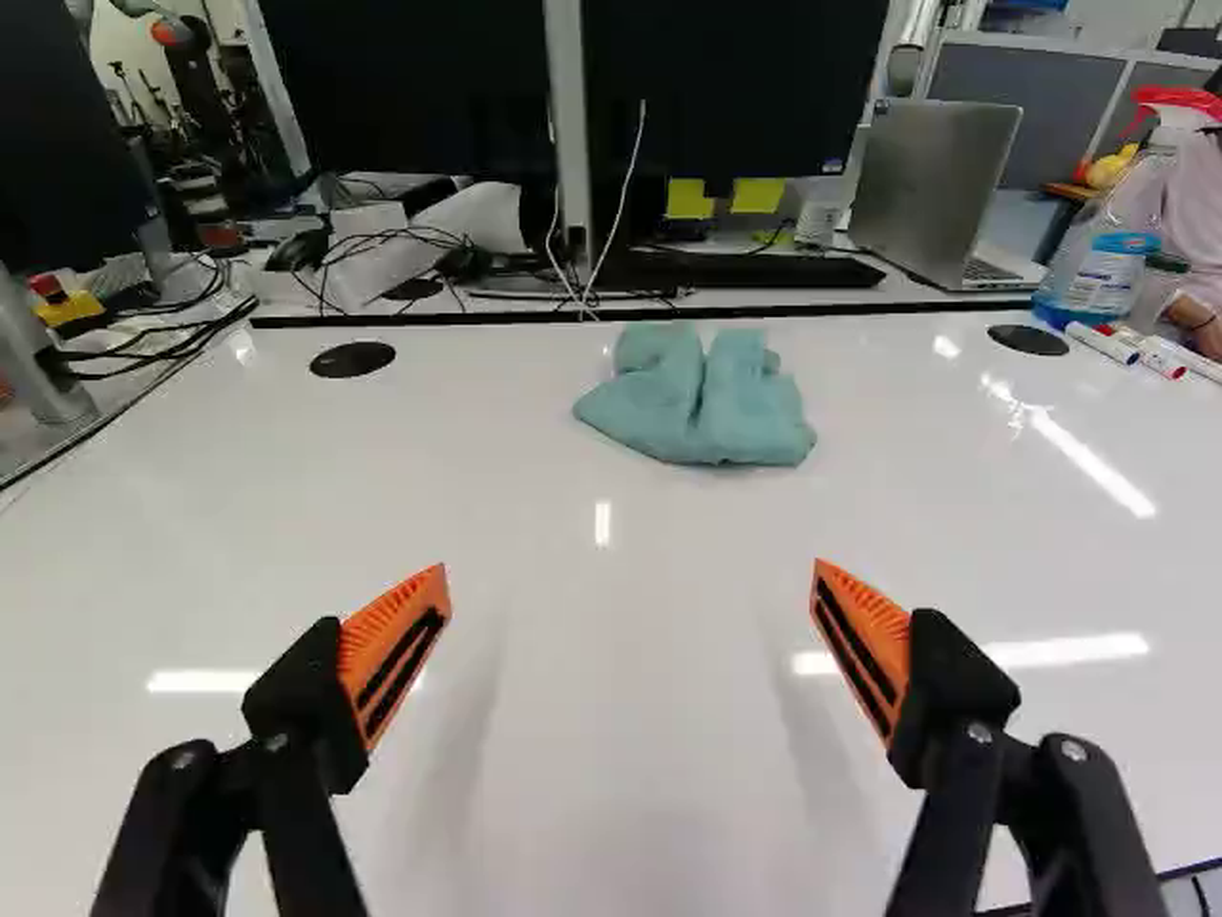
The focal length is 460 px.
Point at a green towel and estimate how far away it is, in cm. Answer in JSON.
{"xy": [676, 405], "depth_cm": 39.8}
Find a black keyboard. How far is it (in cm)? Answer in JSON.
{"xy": [631, 268], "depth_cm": 67.4}
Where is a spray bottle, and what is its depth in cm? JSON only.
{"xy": [1093, 285], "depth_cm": 57.2}
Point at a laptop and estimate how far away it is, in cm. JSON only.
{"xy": [936, 153], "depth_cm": 65.5}
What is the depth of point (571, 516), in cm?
32.5
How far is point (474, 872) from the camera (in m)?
0.175
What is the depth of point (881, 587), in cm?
28.4
